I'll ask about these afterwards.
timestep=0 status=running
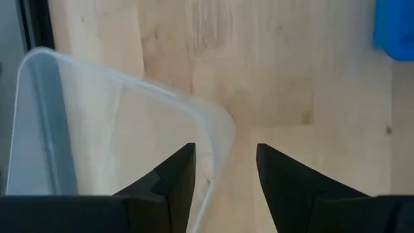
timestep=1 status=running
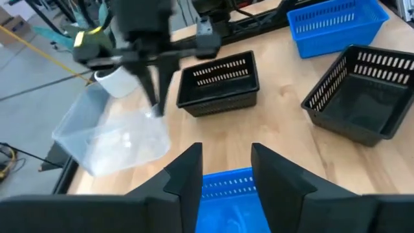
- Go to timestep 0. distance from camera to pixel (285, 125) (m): 0.162
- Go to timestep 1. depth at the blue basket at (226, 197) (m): 0.312
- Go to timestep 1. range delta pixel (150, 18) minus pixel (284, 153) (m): -0.112
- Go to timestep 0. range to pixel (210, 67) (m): 0.176
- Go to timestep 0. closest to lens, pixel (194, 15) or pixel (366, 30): pixel (366, 30)
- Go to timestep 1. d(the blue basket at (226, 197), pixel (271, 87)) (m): 0.237
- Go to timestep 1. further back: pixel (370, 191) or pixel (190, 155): pixel (370, 191)
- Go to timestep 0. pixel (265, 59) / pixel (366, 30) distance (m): 0.067
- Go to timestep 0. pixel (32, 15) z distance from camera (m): 0.218
